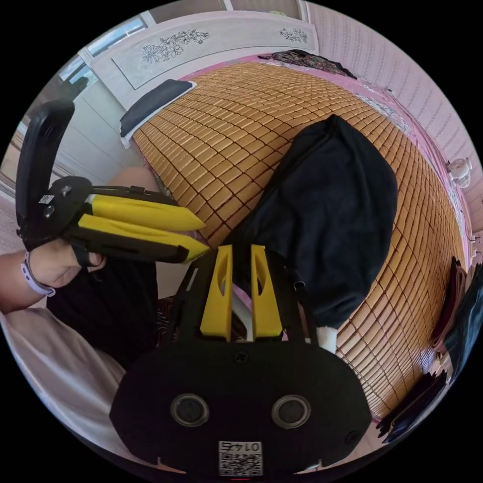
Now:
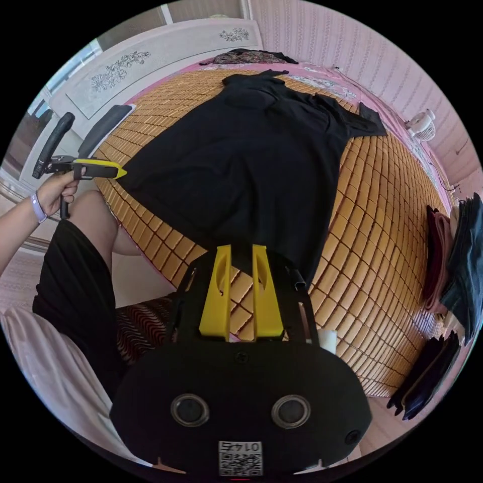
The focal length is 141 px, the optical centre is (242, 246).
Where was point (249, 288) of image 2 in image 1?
hidden
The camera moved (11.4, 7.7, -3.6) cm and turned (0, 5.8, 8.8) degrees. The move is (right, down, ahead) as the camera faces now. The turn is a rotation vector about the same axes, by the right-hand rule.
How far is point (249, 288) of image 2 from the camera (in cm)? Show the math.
Match in image 1: hidden, so can't triangulate
Depth: about 16.5 cm
